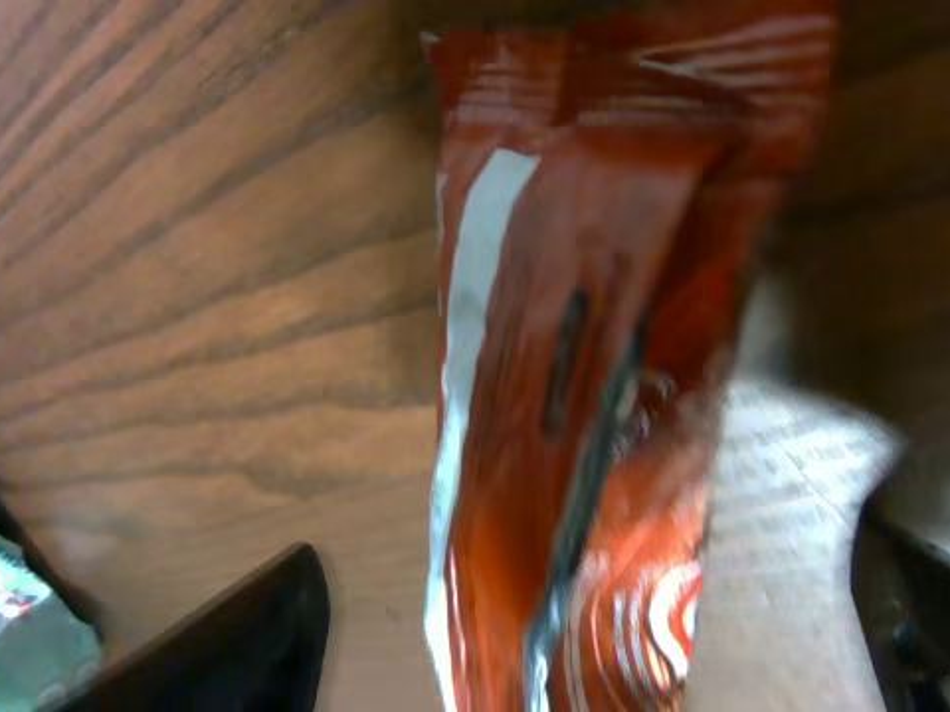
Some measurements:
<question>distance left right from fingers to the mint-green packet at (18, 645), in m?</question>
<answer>Close to 0.191m left.</answer>
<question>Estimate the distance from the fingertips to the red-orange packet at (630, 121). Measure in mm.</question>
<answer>65mm.</answer>
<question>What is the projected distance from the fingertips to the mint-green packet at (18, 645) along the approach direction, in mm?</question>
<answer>Close to 85mm.</answer>
